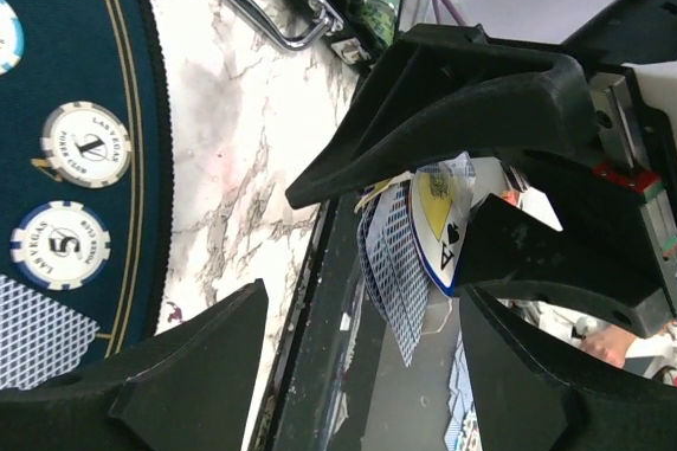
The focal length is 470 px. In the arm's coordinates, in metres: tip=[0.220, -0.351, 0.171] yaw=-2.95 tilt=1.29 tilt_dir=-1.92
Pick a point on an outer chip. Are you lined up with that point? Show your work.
Outer chip: pixel (62, 240)
Spot straight below the gripper: (100, 288)
Gap right in the picture ≈ -0.020 m
Gap up in the picture ≈ 0.022 m
Picture right, in the arm's axes = (cos(yaw), sin(yaw)) = (cos(-2.95), sin(-2.95)) = (-0.982, -0.190)
Picture up, in the arm's axes = (-sin(yaw), cos(yaw)) = (0.190, -0.982)
Move = gap right * picture right + gap up * picture up = -0.020 * (-0.982, -0.190) + 0.022 * (0.190, -0.982) = (0.024, -0.018) m
Goal = tip + move = (0.220, -0.351) + (0.024, -0.018) = (0.244, -0.369) m
Distance to move = sqrt(0.024^2 + (-0.018)^2) = 0.030 m
Lined up (within 0.02 m)? 0.030 >= 0.02, so no
